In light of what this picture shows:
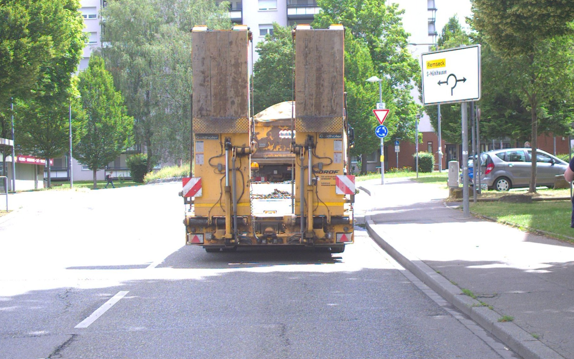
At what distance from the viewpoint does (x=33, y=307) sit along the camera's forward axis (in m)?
11.4

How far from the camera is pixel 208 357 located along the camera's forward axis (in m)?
8.32

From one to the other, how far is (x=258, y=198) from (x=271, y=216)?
3.07m

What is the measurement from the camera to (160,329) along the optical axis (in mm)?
9811

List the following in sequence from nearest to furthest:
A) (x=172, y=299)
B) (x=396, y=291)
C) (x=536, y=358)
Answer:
(x=536, y=358) → (x=172, y=299) → (x=396, y=291)

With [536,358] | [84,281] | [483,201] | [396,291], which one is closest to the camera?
[536,358]

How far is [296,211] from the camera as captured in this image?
1600 cm

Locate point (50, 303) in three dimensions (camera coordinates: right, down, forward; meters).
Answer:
(-2.60, 1.35, 11.74)

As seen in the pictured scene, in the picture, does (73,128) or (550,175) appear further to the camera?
(73,128)

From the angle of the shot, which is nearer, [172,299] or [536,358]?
[536,358]

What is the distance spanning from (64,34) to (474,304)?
126ft

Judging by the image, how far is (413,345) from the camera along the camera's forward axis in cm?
885

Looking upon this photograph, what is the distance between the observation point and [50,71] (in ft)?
159

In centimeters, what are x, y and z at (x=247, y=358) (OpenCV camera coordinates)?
(-31, 138, 834)

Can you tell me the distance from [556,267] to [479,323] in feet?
12.8

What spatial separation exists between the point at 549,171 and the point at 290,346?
30.8m

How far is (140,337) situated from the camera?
9277mm

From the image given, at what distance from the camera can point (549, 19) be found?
1061 inches

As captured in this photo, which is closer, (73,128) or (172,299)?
(172,299)

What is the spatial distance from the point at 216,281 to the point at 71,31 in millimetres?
35093

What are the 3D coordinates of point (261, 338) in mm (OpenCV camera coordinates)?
(-222, 1361, 9229)

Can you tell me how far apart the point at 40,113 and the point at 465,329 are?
2138 inches

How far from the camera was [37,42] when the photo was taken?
4489 centimetres
